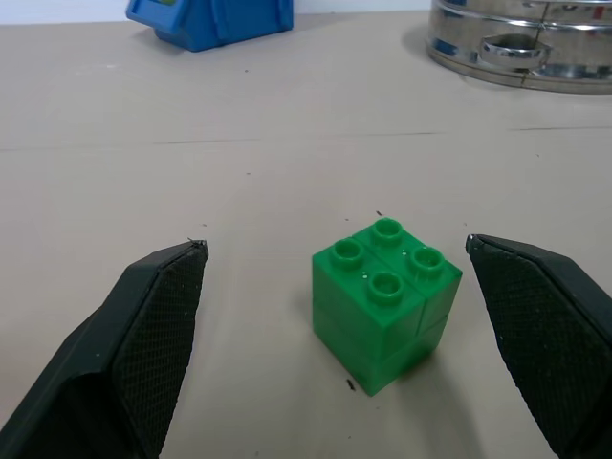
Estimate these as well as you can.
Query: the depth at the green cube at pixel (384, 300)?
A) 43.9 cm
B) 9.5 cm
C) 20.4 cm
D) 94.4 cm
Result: B
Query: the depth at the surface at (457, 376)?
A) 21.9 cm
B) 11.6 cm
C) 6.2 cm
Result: B
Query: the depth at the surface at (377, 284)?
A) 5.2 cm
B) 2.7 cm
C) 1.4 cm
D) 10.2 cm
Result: D
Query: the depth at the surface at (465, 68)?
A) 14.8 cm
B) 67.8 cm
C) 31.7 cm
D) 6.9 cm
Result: C
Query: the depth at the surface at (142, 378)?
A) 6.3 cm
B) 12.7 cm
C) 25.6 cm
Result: A
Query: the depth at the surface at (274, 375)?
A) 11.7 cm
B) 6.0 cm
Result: A
